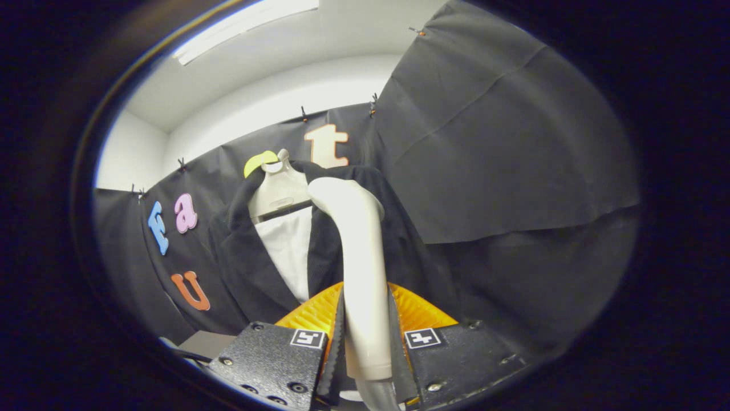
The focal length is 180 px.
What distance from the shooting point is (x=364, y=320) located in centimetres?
9.4

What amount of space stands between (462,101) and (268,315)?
0.705 m

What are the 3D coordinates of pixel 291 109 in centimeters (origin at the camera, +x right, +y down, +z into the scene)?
(-44.4, -63.7, 82.5)

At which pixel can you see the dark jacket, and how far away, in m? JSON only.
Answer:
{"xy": [251, 269], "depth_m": 0.235}

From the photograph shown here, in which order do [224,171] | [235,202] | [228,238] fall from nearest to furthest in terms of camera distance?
[228,238] < [235,202] < [224,171]

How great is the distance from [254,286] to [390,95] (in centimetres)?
87.4

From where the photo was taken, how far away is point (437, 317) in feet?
0.271

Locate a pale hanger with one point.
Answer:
[279,192]

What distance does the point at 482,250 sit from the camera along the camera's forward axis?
456 mm

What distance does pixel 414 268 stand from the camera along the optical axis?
12.12 inches

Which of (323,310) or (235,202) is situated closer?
(323,310)

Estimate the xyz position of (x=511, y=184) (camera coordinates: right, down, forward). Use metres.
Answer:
(0.317, -0.060, 0.318)

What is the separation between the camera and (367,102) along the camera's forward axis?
0.901 meters

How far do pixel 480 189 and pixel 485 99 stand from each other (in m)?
0.269

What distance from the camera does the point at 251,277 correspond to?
22.6cm

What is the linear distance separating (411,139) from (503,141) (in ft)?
1.212

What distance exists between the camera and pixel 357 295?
0.352ft

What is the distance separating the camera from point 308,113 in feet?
2.750

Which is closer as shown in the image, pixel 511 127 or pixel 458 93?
pixel 511 127
